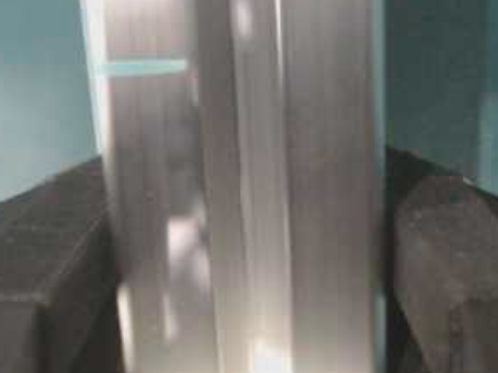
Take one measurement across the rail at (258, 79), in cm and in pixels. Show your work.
Real span: about 3.0 cm
Edge pixels: (91, 83), (378, 77)
Span in pixels = sqrt((378 - 91)^2 + (83 - 77)^2) = 287 px
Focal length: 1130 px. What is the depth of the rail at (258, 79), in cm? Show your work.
Distance = focal length * real span / span in pixels = 1130 * 3.0 / 287 = 11.8 cm
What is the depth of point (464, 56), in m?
0.18
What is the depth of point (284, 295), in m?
0.12
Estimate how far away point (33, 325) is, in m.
0.09
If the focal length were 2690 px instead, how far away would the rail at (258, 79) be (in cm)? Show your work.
Distance = focal length * real span / span in pixels = 2690 * 3.0 / 287 = 28.1 cm
